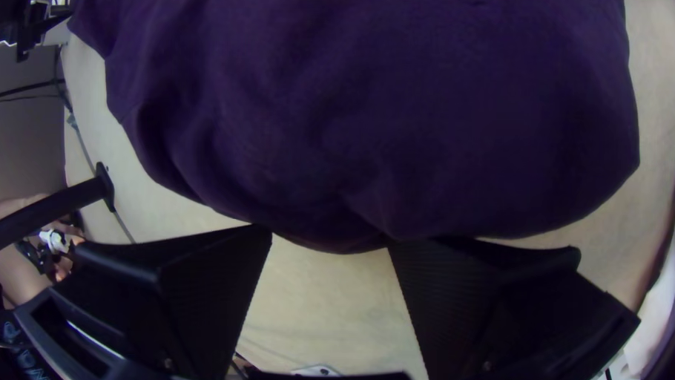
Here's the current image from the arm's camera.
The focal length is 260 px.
In the real scene, point column 122, row 136 and point column 303, row 316 are separated by 21.5 centimeters, point to point.
Point column 122, row 136 has a depth from the camera of 16.5 centimeters.
Seen from the camera, point column 303, row 316 lies at a depth of 16.1 centimeters.
Looking through the camera, point column 149, row 227 is about 19.2 centimeters away.
